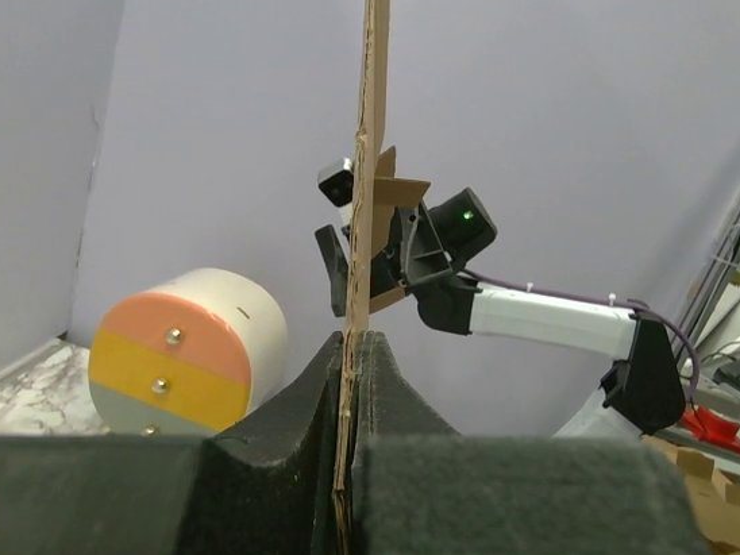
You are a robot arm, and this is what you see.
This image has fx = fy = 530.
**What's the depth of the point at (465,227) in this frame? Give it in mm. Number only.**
598

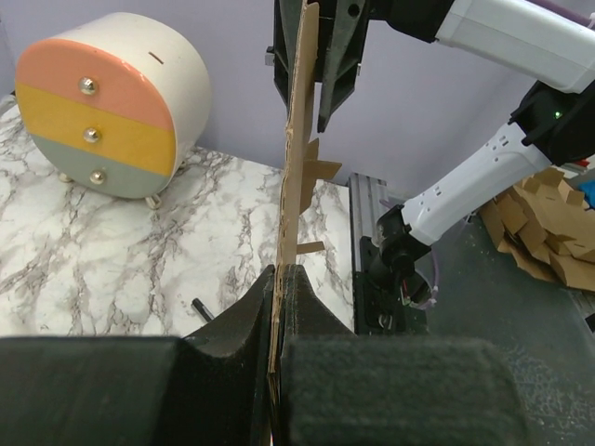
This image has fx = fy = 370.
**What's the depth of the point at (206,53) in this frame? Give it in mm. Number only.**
690

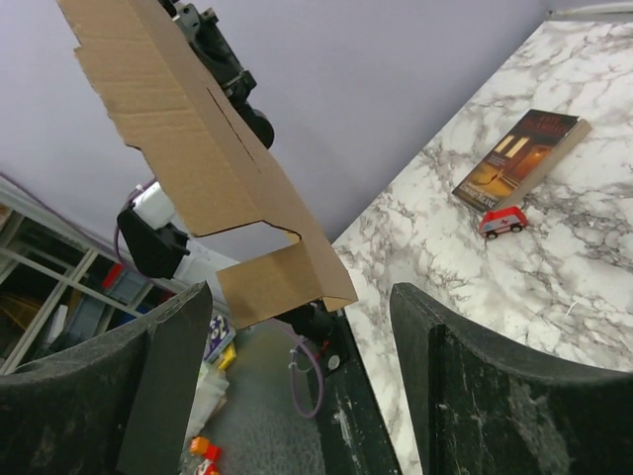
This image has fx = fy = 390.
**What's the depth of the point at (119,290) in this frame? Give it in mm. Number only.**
2505

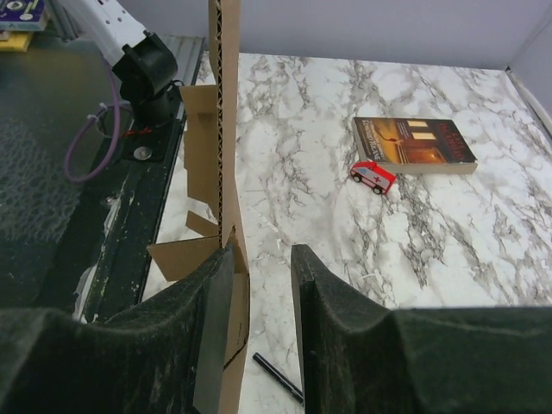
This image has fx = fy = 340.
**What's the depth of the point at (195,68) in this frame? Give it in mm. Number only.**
724

